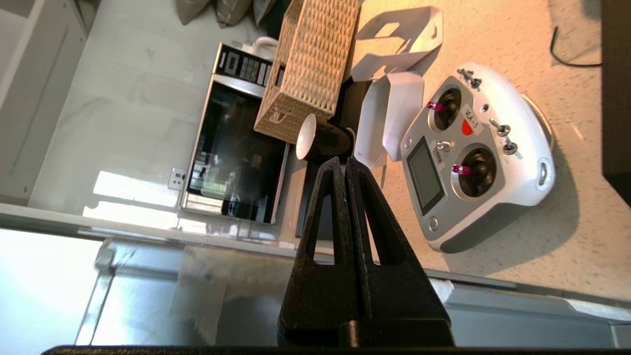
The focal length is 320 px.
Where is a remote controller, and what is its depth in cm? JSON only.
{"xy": [473, 158], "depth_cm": 29.5}
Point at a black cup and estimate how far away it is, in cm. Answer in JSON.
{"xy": [323, 140], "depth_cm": 59.5}
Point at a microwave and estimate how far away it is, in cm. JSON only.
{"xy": [236, 158], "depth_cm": 96.9}
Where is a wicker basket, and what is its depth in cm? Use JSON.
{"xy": [310, 69], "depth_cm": 72.0}
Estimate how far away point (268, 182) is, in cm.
101.0
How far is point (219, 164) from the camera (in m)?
0.953
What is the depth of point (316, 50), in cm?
72.6
